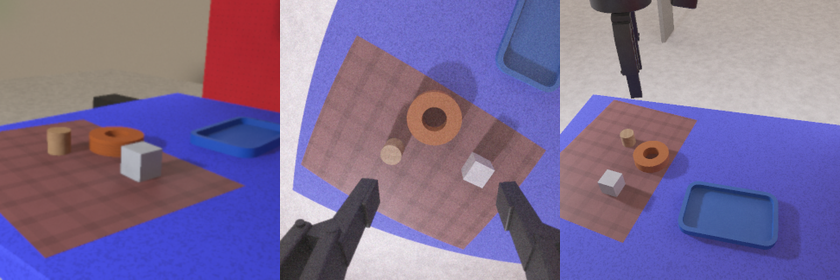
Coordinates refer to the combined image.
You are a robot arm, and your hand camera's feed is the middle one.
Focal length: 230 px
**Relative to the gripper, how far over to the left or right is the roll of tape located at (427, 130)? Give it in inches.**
left: 0.6 in

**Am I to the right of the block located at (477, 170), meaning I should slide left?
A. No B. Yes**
A

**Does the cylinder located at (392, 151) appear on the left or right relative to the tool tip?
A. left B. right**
A

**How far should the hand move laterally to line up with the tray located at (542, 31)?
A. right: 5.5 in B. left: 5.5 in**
A

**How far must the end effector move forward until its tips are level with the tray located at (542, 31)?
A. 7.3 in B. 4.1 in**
A

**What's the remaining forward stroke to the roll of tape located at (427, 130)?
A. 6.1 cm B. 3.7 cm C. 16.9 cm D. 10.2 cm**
C

